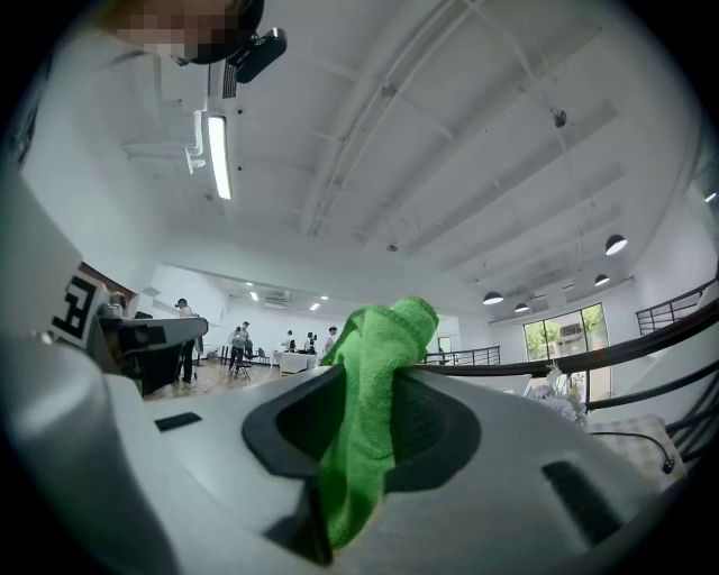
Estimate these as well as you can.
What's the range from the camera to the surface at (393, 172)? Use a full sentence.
From the lens, the surface at (393, 172) is about 231.9 cm away.

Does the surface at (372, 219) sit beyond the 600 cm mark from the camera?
No.

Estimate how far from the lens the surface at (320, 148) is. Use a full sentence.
The estimated depth of the surface at (320, 148) from the camera is 187.2 cm.

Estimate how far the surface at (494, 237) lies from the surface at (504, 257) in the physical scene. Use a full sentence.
The distance from the surface at (504, 257) to the surface at (494, 237) is 96.0 cm.

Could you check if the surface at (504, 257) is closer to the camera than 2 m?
No.

